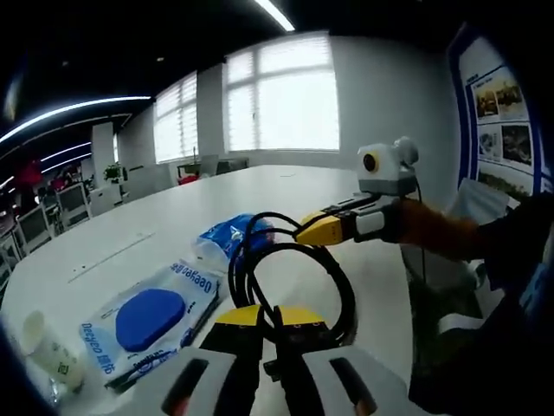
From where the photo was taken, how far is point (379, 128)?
1.572m

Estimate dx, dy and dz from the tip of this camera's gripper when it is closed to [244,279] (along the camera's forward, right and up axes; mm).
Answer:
(34, -23, -3)

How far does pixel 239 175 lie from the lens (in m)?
1.321

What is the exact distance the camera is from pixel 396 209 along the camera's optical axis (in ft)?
0.563

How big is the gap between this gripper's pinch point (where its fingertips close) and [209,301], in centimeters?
12.5

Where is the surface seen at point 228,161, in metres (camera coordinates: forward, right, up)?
(2.197, -0.560, 0.744)

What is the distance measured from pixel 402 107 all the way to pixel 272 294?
2.222 metres

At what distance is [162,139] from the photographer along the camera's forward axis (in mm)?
3334

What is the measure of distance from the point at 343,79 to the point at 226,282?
90.80 inches

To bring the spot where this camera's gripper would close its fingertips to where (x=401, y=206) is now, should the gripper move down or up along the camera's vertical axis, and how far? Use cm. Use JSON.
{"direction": "up", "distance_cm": 6.6}

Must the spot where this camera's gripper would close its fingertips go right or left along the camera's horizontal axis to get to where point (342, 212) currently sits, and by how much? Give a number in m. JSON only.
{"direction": "right", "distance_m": 0.077}

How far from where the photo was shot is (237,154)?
8.489 ft

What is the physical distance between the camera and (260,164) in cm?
245.5

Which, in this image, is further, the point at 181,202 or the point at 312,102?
the point at 312,102

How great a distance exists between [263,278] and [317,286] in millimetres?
81

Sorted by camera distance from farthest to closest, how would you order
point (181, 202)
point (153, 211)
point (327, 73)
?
point (327, 73), point (181, 202), point (153, 211)

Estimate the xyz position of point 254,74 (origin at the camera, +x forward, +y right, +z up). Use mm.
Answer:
(2009, -272, 2084)

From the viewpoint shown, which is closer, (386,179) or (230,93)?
(386,179)

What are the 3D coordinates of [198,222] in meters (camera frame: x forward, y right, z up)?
(0.485, -0.209, -0.005)

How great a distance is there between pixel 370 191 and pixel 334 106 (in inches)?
82.71

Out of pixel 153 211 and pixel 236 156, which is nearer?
pixel 153 211

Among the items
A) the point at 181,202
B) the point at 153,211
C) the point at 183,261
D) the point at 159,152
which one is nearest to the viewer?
the point at 183,261

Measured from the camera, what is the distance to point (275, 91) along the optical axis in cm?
199.4

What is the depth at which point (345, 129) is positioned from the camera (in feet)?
5.826

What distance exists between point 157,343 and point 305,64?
2651 mm

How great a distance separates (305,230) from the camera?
0.620 ft

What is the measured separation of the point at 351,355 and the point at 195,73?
3.915 meters
